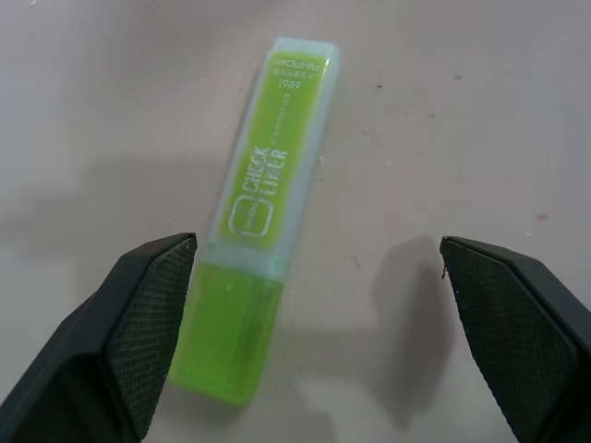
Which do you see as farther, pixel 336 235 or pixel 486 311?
pixel 336 235

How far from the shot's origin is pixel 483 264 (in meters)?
0.081

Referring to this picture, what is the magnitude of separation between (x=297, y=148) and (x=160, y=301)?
0.060 meters

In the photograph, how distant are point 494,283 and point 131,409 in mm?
75

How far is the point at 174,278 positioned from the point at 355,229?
0.058 metres

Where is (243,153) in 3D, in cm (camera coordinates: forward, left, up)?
(11.3, 1.6, 2.2)

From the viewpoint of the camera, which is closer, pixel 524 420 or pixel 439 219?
pixel 524 420

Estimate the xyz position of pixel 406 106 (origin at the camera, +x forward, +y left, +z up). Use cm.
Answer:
(12.5, -3.9, 4.0)

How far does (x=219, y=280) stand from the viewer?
10.5cm

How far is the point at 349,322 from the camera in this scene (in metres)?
0.111

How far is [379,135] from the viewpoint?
12.3cm

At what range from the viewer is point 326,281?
0.377ft

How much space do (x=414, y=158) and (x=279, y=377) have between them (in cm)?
8.2

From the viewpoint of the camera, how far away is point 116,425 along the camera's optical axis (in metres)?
0.064

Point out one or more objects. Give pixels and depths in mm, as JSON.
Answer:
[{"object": "green marker", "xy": [251, 221], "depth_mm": 107}]

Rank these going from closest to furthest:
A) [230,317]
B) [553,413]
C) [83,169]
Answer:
[553,413]
[230,317]
[83,169]

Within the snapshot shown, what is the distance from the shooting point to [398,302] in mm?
110

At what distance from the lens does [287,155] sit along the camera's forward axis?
11.0cm
